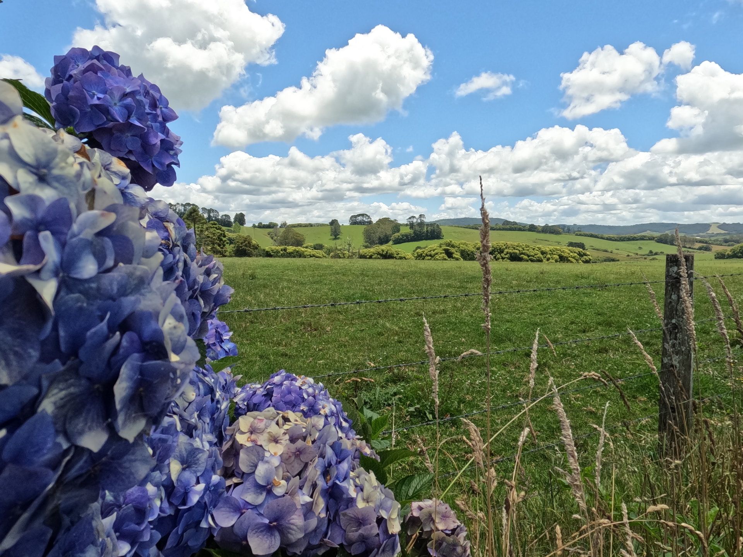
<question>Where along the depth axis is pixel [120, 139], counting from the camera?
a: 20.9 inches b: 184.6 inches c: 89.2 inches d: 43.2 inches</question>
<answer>d: 43.2 inches</answer>
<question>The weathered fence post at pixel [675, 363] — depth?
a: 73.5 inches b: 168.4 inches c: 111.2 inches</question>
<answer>c: 111.2 inches</answer>
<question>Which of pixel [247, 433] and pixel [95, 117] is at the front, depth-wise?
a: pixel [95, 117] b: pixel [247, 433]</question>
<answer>a: pixel [95, 117]</answer>
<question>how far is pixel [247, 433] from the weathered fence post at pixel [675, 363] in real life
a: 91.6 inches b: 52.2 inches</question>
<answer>a: 91.6 inches</answer>
